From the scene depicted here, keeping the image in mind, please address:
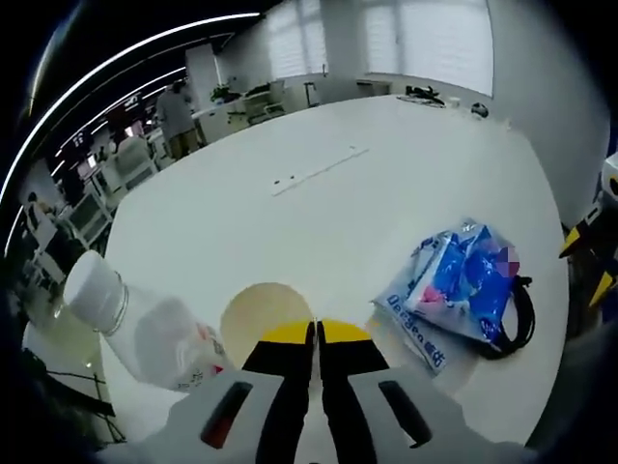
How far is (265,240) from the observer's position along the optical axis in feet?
0.970

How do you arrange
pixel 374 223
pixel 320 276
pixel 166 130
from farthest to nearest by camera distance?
pixel 166 130
pixel 374 223
pixel 320 276

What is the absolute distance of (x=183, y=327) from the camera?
3.26 inches

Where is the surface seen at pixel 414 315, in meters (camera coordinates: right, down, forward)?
(0.099, 0.084, 0.176)

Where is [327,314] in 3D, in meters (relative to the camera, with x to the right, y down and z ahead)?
(0.013, 0.088, 0.206)

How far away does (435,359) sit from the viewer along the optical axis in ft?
0.462

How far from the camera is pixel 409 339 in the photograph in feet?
0.512

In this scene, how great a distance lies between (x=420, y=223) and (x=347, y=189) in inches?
5.68

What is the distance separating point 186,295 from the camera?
23.7cm

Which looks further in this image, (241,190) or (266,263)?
(241,190)

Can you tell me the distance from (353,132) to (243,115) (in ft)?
10.200

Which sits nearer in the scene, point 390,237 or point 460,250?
point 460,250

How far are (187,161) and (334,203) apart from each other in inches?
24.93

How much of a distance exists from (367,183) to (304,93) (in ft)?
11.205

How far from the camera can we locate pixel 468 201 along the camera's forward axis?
0.307 m

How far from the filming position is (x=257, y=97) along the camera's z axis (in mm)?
2645

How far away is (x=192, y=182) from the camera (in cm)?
48.9

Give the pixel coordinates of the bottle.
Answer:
(145, 329)
